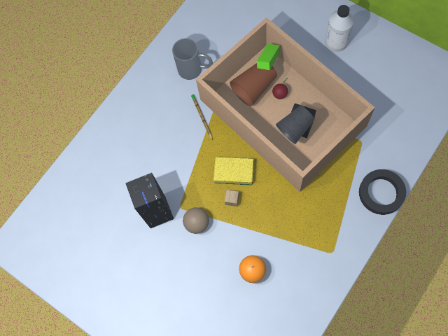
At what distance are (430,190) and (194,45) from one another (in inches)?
42.69

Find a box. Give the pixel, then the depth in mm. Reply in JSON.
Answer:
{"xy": [149, 200], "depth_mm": 1307}

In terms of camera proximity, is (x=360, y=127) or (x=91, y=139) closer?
(x=360, y=127)

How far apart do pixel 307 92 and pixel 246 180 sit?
1.031 ft

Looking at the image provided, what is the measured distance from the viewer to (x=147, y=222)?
1.44m

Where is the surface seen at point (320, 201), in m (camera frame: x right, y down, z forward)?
(0.251, 0.088, 1.485)

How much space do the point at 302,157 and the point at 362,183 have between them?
17.1 centimetres

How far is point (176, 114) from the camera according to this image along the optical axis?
5.228ft

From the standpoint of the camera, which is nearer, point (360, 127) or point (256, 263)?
point (256, 263)

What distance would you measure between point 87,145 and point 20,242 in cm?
31.1

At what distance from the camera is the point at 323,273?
4.676 ft

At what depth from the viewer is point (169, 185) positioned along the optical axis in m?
1.53

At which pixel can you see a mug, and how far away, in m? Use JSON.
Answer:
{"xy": [186, 52], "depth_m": 1.615}

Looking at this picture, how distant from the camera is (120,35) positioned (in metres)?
2.41

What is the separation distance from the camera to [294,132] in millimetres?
1437

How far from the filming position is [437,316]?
6.448 ft

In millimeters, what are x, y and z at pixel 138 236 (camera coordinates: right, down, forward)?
(-222, 177, 1486)

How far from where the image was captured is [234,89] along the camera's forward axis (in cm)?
158.2

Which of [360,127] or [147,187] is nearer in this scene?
[147,187]
